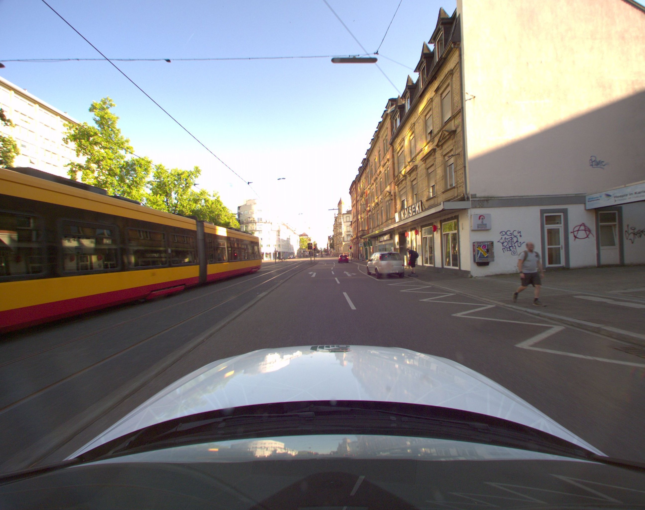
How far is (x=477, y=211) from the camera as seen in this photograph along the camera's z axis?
41.2 ft

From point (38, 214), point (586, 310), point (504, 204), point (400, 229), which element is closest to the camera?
point (38, 214)

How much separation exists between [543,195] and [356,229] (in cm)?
3988

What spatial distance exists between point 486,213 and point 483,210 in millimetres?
267

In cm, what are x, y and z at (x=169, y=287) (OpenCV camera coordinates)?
(-595, 128, 914)

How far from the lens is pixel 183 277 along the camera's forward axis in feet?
32.9

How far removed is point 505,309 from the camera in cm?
638

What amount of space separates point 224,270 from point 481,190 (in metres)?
14.8

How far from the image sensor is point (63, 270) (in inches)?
213

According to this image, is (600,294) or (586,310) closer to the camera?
(586,310)

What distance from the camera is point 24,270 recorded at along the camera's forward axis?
189 inches

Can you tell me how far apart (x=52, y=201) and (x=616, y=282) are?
1661 cm

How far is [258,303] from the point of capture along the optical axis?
764 cm

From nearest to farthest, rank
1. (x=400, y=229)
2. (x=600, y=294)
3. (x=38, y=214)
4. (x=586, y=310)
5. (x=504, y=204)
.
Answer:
(x=38, y=214), (x=586, y=310), (x=600, y=294), (x=504, y=204), (x=400, y=229)

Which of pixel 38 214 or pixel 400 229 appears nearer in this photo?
pixel 38 214

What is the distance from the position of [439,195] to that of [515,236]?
4894 mm

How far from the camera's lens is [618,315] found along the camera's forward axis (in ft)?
16.5

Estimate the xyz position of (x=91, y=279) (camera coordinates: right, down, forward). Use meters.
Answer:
(-5.88, 0.63, 6.02)

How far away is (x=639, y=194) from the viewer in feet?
34.3

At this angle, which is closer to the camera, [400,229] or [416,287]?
[416,287]

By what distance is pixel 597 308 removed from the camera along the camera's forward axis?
564 centimetres

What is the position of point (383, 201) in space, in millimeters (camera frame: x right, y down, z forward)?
(6801, -6133, 29029)

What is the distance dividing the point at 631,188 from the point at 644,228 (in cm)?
405
